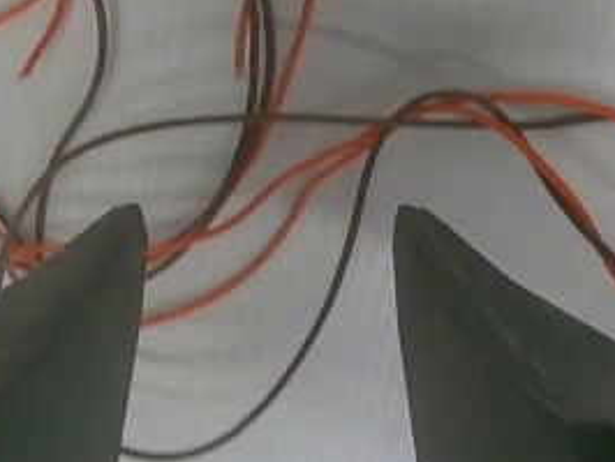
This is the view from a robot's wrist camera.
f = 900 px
The spot at pixel column 456, row 72 is how far from the spot at pixel column 19, row 227? Answer in millimetres. Digits only. 107
The spot at pixel column 5, row 403 is how far from the spot at pixel column 493, row 255? Answer in millimetres. Digits only. 126
The spot at pixel column 500, row 197 is how far from the spot at pixel column 364, row 361? Answer in millimetres. Digits only. 47
Distance of the spot at pixel column 5, row 403 from the lens? Answer in millimetres. Digits only. 78
